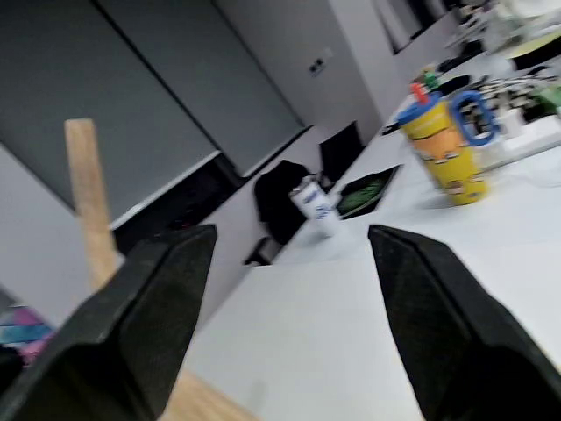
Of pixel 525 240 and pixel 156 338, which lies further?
pixel 525 240

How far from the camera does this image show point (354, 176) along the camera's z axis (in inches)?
44.41

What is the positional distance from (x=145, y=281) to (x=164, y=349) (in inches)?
0.77

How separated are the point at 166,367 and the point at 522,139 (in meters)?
0.69

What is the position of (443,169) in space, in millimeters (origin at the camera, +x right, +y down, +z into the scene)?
(292, -97, 497)

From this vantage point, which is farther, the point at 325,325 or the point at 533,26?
the point at 533,26

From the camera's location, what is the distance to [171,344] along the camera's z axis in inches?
2.75

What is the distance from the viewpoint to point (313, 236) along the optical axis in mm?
893

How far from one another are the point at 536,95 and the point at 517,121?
0.10 m

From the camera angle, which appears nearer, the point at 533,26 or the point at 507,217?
the point at 507,217

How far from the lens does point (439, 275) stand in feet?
0.20

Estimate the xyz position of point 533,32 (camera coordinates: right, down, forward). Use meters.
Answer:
(0.949, -0.726, 0.987)

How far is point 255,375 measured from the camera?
499 mm

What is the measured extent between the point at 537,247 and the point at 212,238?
0.44 meters

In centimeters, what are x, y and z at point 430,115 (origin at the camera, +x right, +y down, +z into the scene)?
(24.7, -18.2, 45.6)

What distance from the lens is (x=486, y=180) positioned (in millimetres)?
537

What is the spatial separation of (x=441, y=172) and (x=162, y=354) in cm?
55.8

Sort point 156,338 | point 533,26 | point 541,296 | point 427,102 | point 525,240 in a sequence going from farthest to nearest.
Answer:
point 533,26, point 427,102, point 525,240, point 541,296, point 156,338

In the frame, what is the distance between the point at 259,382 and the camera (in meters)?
0.48

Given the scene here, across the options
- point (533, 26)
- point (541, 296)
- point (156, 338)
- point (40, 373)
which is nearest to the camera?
point (40, 373)

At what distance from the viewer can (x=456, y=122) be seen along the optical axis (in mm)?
468

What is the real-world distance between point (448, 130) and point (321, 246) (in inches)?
17.20

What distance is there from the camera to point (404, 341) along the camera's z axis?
0.250 feet
